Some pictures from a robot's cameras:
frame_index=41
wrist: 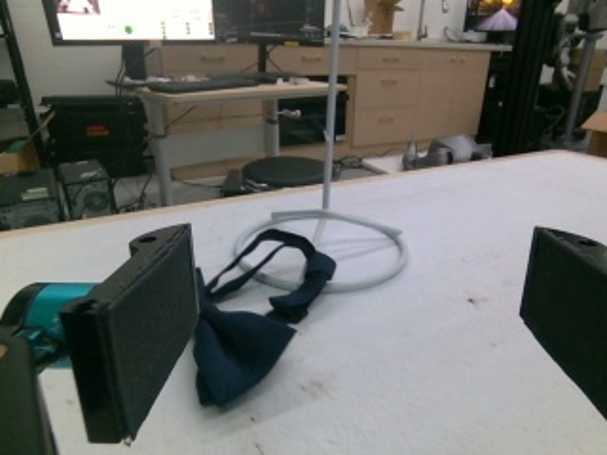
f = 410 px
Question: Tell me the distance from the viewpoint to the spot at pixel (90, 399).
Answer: 0.066 meters.

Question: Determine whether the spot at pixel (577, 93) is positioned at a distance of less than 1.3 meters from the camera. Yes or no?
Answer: no

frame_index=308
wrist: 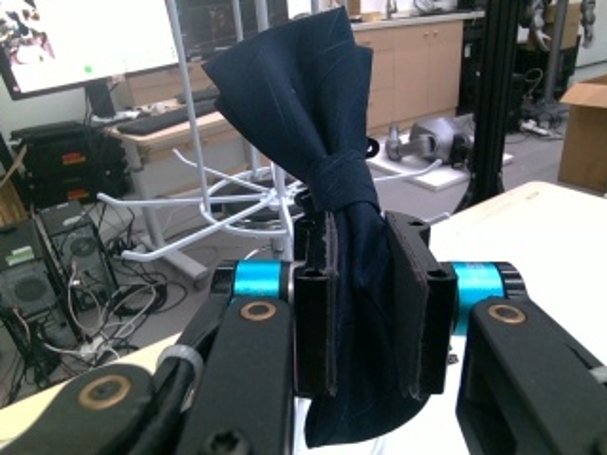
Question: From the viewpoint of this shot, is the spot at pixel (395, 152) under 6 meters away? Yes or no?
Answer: yes

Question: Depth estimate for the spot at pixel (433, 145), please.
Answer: I'd estimate 2.483 meters.

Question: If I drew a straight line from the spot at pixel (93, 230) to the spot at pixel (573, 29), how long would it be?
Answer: Roughly 3.813 meters.

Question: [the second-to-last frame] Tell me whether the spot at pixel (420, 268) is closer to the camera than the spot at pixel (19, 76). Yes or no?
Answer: yes

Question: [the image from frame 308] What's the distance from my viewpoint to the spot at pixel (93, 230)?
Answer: Looks like 1.529 meters.

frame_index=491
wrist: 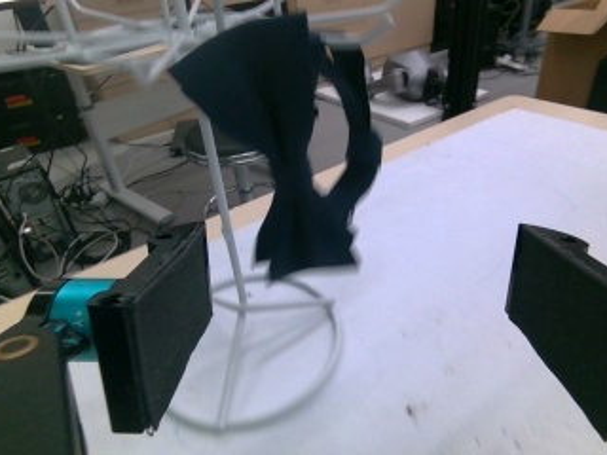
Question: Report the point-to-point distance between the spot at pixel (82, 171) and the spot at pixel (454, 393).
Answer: It comes to 2.207 meters.

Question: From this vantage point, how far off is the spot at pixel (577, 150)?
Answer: Looks like 0.487 meters.

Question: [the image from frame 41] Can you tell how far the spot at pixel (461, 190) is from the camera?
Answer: I'd estimate 0.473 meters.

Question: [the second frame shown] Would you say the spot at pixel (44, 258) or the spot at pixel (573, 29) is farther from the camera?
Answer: The more distant is the spot at pixel (573, 29).

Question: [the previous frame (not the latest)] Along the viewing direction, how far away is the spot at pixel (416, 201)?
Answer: It's 2.195 meters away.

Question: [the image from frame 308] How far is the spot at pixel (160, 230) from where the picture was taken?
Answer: I'd estimate 1.855 meters.

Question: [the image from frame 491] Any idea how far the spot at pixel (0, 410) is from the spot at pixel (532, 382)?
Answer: About 0.277 meters, straight-line.

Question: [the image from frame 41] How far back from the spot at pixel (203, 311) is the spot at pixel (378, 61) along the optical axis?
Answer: Roughly 2.666 meters.

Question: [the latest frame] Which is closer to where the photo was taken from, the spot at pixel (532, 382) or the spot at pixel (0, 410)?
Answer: The spot at pixel (0, 410), by the look of it.

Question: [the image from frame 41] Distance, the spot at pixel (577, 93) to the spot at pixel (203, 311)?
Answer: roughly 3.934 meters

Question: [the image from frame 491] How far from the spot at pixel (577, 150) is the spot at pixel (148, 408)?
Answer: Just about 0.564 meters.

